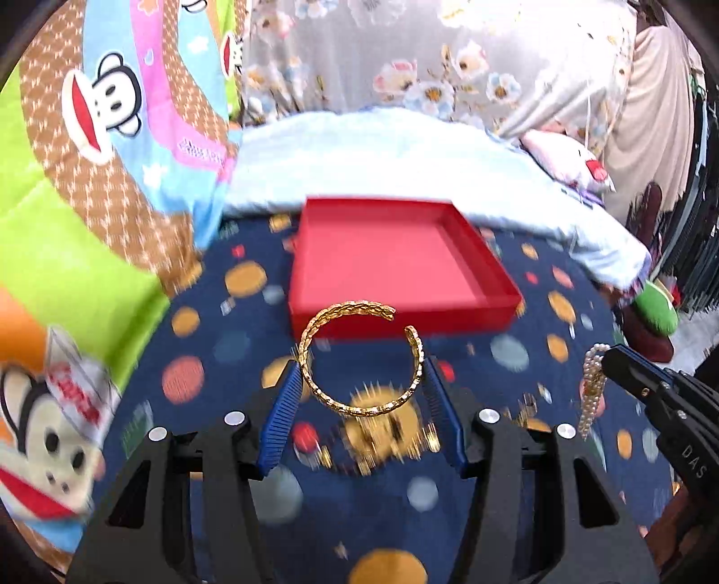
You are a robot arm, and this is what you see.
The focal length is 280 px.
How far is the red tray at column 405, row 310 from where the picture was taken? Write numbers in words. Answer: Ten inches
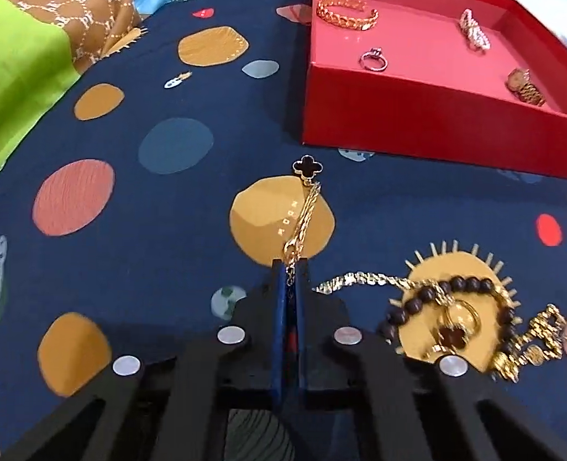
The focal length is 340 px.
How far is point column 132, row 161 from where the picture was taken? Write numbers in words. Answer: Six inches
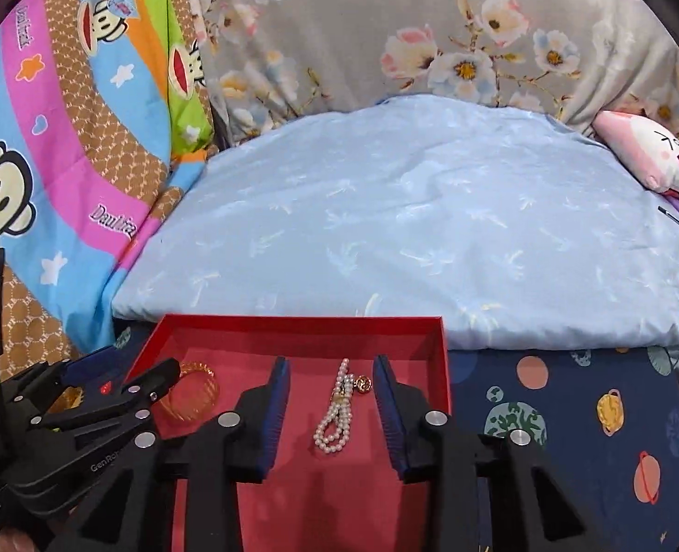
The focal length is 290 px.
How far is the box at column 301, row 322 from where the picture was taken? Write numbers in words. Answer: Eight inches
